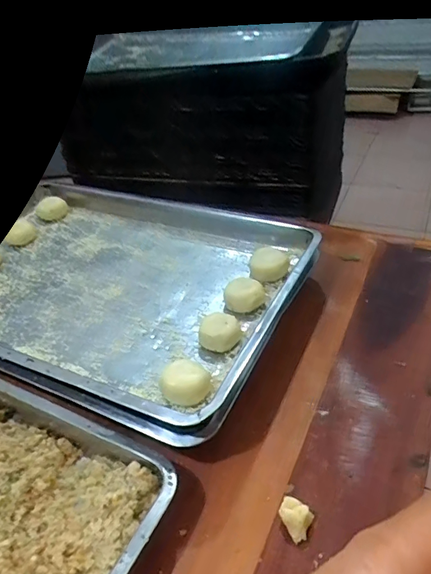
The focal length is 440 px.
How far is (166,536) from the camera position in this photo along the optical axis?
41.0 cm

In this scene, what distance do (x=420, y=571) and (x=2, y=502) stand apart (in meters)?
0.355

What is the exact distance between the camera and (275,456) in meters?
0.463

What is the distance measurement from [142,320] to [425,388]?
364 mm

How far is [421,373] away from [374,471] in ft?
0.513

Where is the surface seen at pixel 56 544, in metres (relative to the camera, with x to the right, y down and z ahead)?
(-0.142, 0.231, 0.397)

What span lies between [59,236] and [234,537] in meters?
0.590

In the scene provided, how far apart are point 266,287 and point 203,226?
20.5 cm

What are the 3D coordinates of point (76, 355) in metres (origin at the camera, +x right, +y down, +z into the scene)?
(-0.177, 0.087, 0.562)

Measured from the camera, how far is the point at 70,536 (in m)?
0.403

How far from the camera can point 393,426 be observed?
1.571 feet

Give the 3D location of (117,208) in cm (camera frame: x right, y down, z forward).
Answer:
(-19.1, -15.3, 86.5)

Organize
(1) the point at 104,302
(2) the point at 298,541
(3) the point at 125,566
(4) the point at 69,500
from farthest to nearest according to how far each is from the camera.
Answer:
1. (1) the point at 104,302
2. (4) the point at 69,500
3. (2) the point at 298,541
4. (3) the point at 125,566

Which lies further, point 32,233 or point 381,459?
point 32,233

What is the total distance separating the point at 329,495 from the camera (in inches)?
16.79

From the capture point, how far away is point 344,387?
52.3 cm

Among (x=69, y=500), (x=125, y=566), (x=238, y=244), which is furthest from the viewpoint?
(x=238, y=244)

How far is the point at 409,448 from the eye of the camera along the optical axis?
1.494 feet

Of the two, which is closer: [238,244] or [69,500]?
[69,500]

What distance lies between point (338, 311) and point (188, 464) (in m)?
0.312

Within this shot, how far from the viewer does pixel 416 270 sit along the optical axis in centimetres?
67.4

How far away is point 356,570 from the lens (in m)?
0.281

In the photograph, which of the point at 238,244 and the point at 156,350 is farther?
the point at 238,244
